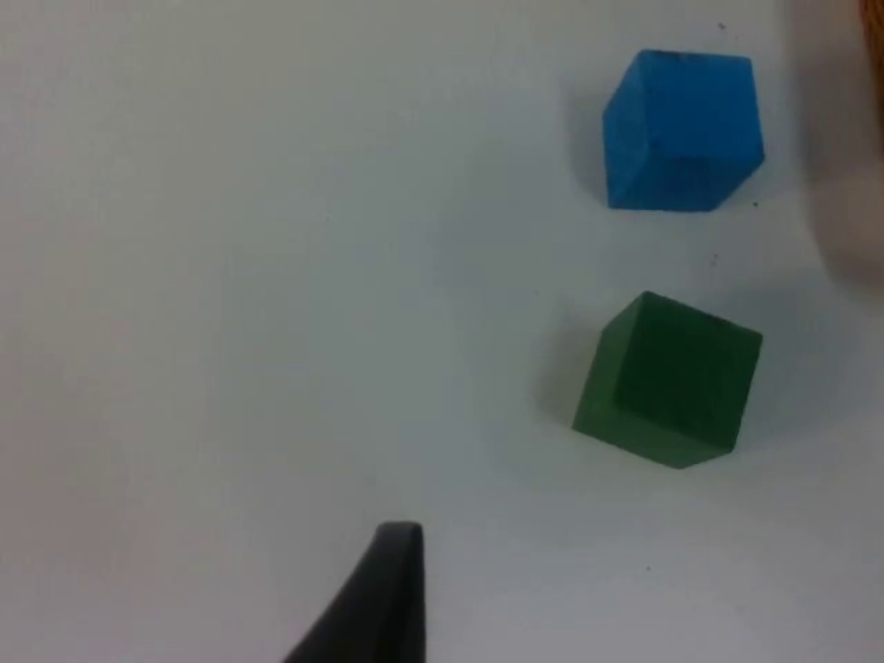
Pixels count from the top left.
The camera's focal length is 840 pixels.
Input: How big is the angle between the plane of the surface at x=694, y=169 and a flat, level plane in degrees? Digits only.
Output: 87
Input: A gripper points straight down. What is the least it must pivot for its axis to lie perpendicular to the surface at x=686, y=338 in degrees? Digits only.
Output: 3
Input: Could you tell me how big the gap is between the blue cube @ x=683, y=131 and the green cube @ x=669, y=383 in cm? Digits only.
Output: 5.8
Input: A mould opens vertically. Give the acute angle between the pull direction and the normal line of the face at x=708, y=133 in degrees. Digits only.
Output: 1
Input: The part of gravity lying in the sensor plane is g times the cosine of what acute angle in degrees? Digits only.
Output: 71
